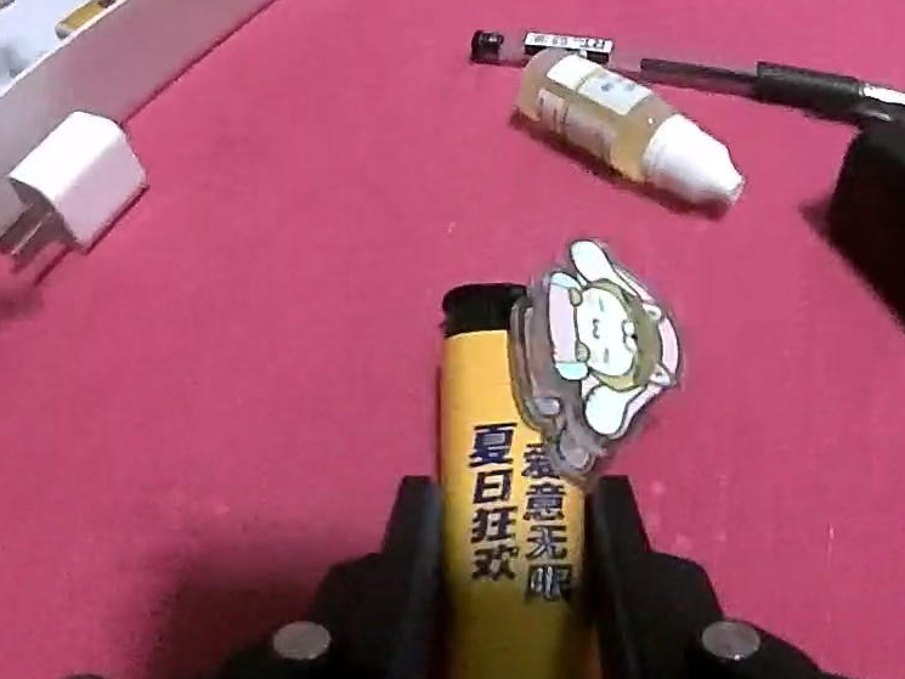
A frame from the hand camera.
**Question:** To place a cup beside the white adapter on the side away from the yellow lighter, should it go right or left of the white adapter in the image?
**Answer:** left

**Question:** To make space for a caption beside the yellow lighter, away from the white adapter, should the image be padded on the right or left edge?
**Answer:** right

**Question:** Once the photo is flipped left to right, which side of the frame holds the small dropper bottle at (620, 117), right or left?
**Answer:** left

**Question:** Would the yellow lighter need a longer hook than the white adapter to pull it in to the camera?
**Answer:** no

